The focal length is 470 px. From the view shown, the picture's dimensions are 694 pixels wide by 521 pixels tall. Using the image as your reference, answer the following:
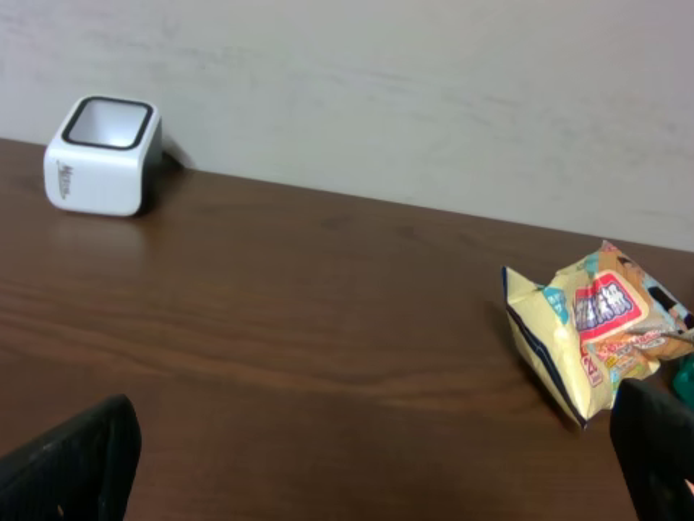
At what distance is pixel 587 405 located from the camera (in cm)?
30.4

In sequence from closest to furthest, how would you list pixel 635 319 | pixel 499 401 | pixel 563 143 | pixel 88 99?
pixel 499 401, pixel 635 319, pixel 88 99, pixel 563 143

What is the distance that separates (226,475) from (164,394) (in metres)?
0.07

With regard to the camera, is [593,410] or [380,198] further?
[380,198]

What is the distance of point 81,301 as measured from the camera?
1.175 ft

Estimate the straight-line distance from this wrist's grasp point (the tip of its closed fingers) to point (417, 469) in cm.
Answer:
20.4

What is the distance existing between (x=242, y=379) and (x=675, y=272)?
54.7cm

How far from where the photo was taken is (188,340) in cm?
33.8

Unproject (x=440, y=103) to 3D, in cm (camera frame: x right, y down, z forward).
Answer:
(10.9, -18.3, 54.3)

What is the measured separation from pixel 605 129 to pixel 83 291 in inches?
22.86

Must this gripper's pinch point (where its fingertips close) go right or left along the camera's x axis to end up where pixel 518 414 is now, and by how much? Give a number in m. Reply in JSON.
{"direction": "right", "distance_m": 0.117}

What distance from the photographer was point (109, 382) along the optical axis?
298mm

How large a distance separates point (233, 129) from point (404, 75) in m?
0.21

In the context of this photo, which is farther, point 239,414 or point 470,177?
point 470,177

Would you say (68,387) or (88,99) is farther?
(88,99)

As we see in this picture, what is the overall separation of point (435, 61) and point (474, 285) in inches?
10.17

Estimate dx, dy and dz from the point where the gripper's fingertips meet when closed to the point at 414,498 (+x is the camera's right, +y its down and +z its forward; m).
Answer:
(0.035, 0.098, 0.165)

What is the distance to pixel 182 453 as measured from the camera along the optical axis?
0.26 m

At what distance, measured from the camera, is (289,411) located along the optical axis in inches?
11.73

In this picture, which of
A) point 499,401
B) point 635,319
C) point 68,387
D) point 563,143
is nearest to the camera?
point 68,387

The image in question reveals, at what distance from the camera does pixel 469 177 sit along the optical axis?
1.922 feet

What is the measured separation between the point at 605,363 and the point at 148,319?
35.1cm

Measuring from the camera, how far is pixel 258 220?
50.5 cm

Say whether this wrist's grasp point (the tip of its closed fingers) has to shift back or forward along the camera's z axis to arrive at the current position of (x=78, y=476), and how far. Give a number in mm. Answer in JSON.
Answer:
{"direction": "back", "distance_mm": 22}

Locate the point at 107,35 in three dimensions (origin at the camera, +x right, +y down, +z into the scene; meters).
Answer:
(-0.263, -0.248, 0.521)

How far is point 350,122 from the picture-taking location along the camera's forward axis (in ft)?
1.82

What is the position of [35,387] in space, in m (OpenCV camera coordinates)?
(-0.187, 0.076, 0.287)
